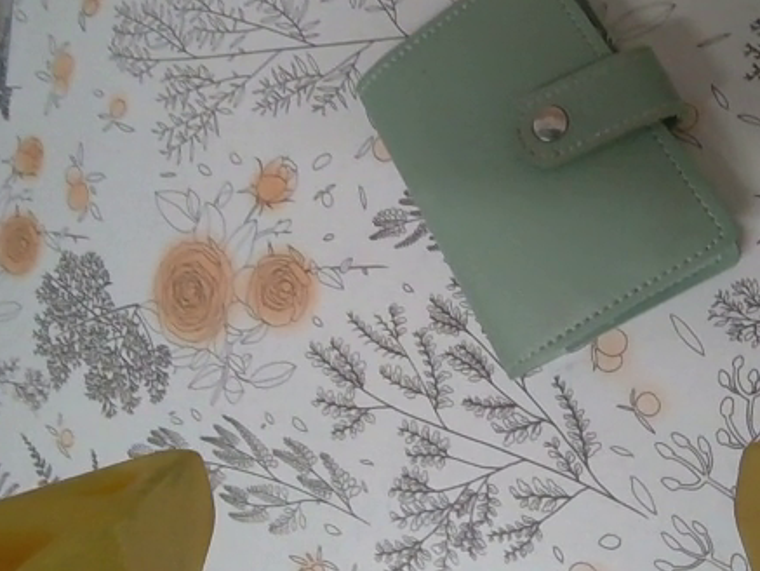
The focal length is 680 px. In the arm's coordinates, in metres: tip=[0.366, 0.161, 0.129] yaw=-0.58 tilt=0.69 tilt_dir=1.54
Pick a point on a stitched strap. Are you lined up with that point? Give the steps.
Stitched strap: at (621, 93)
Going straight down, the gripper lands at: (626, 387)
Offset right in the image ≈ 0.007 m
Offset up in the image ≈ 0.080 m
Image right, in the arm's axes = (cos(yaw), sin(yaw)) = (cos(-0.58), sin(-0.58)) = (0.836, -0.548)
Image up, in the arm's axes = (-sin(yaw), cos(yaw)) = (0.548, 0.836)
Move = offset right × image right + offset up × image up = 0.007 × (0.836, -0.548) + 0.080 × (0.548, 0.836) = (0.050, 0.063) m
New position = tip + move = (0.366, 0.161) + (0.050, 0.063) = (0.416, 0.224) m
Distance to move = √(0.050² + 0.063²) = 0.080 m
Lined up (within 0.02 m)? 0.080 ≥ 0.02, so no
